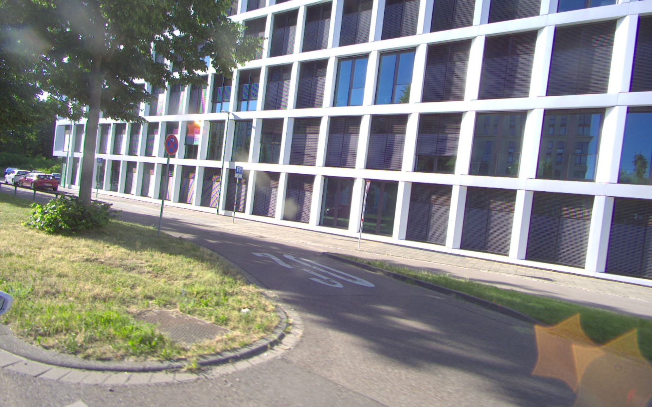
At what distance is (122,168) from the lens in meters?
31.1

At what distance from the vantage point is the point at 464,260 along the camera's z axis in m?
14.3

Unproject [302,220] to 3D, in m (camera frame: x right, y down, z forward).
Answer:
(-1.59, 0.49, 20.81)

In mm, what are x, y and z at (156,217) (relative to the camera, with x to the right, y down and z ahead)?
(-9332, 286, 18298)

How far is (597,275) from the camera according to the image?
1309 cm

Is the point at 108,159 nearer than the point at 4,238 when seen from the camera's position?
No

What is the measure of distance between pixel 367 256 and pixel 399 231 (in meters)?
4.89

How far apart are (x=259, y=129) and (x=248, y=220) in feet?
19.7

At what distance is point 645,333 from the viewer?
6.16m

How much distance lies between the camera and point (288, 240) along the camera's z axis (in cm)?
1484

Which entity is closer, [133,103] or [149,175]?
[133,103]

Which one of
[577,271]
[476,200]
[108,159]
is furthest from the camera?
[108,159]

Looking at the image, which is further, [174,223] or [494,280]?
[174,223]

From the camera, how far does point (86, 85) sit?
29.1 ft

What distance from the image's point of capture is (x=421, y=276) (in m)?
9.10

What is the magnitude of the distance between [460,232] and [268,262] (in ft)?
34.9

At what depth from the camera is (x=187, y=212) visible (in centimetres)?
2367

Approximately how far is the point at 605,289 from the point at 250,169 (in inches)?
761

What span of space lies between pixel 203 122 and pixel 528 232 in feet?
73.3

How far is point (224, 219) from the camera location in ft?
69.7

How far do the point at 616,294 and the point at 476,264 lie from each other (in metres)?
4.42

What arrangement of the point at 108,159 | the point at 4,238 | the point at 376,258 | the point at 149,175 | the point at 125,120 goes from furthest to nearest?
1. the point at 108,159
2. the point at 149,175
3. the point at 376,258
4. the point at 125,120
5. the point at 4,238

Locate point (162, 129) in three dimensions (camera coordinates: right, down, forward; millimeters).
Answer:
(-13896, -6731, 28184)
